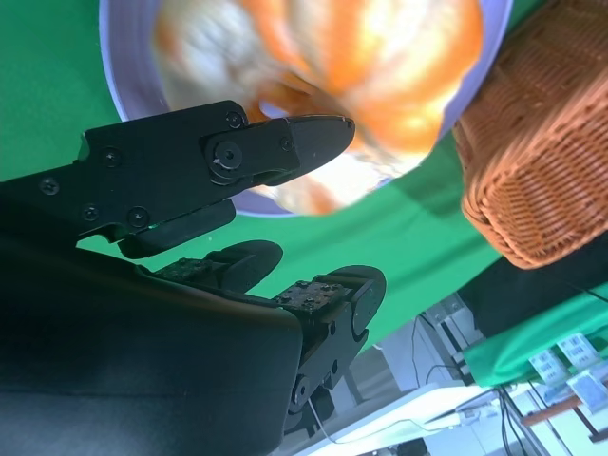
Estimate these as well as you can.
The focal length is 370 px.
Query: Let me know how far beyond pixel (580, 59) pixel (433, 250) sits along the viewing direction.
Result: 21.6cm.
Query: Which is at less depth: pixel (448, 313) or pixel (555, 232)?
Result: Pixel (555, 232).
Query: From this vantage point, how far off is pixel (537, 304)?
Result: 63.8cm.
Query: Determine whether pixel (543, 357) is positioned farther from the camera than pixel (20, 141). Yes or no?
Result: Yes.
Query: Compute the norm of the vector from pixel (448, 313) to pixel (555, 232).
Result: 50.1cm.
